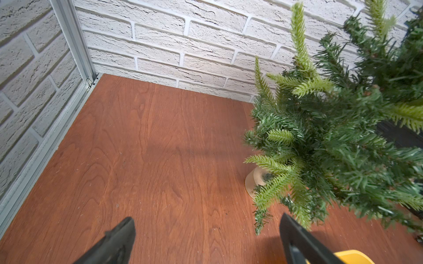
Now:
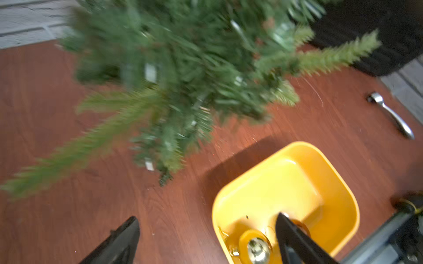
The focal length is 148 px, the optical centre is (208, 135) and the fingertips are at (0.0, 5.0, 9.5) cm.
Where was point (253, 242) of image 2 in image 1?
out of view
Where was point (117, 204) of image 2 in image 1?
[188, 230]
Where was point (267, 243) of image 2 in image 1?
out of view
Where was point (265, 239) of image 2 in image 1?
out of view
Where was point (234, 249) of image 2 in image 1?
out of view
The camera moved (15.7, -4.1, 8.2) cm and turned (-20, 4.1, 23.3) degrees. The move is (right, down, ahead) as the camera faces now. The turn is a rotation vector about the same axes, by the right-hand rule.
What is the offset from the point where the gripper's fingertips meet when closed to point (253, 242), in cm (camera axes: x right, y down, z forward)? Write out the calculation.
Match in image 1: out of view, so can't triangulate
Estimated depth ≈ 24.5 cm
Right of the camera ≈ 7.5 cm
Down from the camera ≈ 16.6 cm
Offset = (right, down, depth) − fingertips = (7.5, 16.6, 24.5) − (0.0, 5.0, 9.5) = (7.5, 11.6, 15.0) cm
Between the fingers? no
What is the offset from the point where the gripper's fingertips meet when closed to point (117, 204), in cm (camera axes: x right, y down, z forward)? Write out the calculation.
Match in image 1: (188, 230)
Lens distortion: small
With the camera's turn undone = (188, 230) rotated by (20, -4.1, -23.3) degrees = (205, 172)
Disparity in x = 205 − 117 = 88 px
Pixels from centre = 205 − 208 = -3 px
Depth = (focal length × move right − pixels from centre × move ahead) / disparity = (148 × 15.7 − (-3) × 8.2) / 88 = (2323.6 − (-24.6)) / 88 = 2348.2 / 88 = 26.7 cm
Right of the camera ≈ -16.4 cm
Down from the camera ≈ 11.4 cm
Offset = (right, down, depth) − fingertips = (-16.4, 11.4, 26.7) − (0.0, 5.0, 9.5) = (-16.4, 6.4, 17.2) cm
Between the fingers? no
